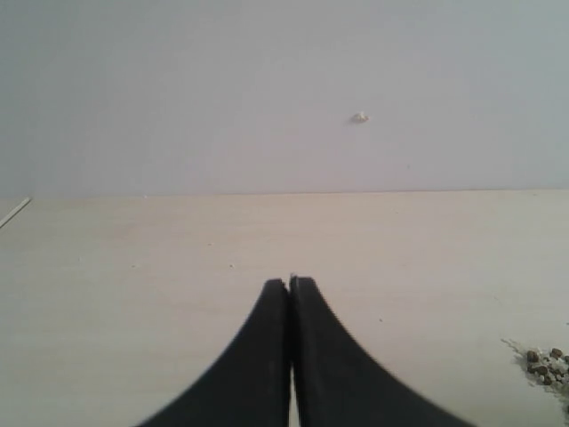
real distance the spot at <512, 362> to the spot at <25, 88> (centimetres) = 67.8
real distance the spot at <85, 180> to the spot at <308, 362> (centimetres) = 70.1
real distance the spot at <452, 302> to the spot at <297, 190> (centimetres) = 32.0
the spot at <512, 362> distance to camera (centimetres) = 38.5
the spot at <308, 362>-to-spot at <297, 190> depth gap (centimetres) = 63.9
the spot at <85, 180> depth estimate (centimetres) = 70.0
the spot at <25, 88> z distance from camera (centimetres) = 62.2
